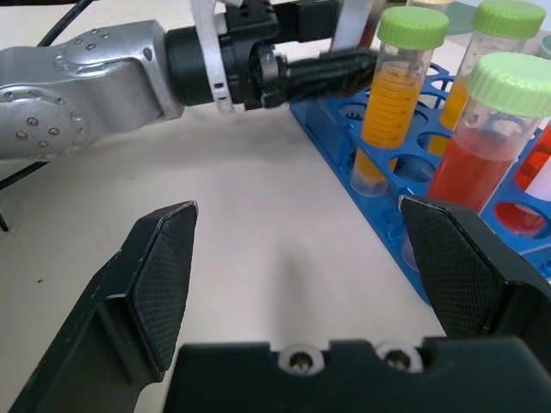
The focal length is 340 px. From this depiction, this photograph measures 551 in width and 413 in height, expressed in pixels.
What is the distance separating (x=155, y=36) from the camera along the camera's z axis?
193 millimetres

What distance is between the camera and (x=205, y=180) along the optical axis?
0.825 feet

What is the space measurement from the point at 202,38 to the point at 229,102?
1.59 inches

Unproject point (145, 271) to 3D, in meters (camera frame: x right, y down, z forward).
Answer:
(-0.025, 0.013, 0.065)

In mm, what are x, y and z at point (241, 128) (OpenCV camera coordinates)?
(-28, -70, 306)

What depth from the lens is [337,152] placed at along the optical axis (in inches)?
9.98

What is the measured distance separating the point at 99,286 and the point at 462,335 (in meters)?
0.075

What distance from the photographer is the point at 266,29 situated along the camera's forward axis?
0.623ft

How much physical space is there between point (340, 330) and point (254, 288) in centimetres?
5.1

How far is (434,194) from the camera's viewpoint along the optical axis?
0.558ft

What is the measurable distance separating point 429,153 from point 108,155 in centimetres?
23.8

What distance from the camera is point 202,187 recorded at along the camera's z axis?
0.246m

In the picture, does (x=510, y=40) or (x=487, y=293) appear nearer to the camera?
(x=487, y=293)

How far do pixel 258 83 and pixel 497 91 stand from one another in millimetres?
126

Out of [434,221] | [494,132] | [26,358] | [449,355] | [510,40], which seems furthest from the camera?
[510,40]

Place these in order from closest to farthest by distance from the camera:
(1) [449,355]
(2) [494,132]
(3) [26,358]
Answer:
(1) [449,355] < (2) [494,132] < (3) [26,358]

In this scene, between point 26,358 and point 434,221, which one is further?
point 26,358

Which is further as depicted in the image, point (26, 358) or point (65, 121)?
point (65, 121)

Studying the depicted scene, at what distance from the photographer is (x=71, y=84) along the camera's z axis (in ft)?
0.593

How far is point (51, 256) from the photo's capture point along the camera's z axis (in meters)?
0.201

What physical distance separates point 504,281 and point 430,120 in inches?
8.01

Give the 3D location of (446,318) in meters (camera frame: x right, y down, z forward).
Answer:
(0.041, 0.027, 0.078)

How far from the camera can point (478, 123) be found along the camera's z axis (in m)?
0.137
